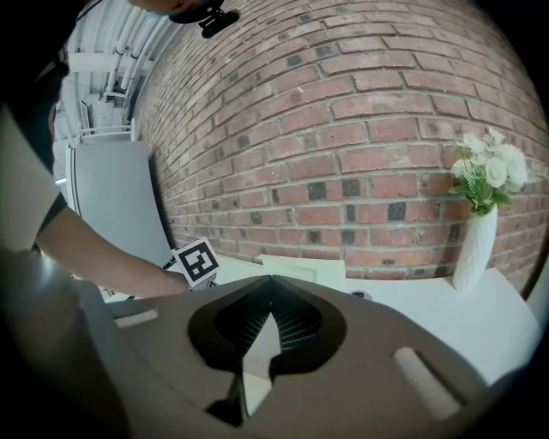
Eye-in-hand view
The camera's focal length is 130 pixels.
[request] Based on this photo, what's the distance between the surface at (191, 112) and the spot near (301, 267) in metres? Return JSON.
[reply] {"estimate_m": 0.726}
[request] Can you tell if the spot near (301, 267) is more than 0.79 m away from the camera? Return JSON.
[reply] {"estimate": false}
[request] distance from camera to the surface at (268, 217) in metres? Return JSON.
[reply] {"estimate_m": 0.381}
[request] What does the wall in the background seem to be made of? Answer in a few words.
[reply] Bricks and mortar
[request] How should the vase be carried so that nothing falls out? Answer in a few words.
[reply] Upright, with a gentle grip
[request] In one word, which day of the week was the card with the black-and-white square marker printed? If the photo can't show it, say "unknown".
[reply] Unknown
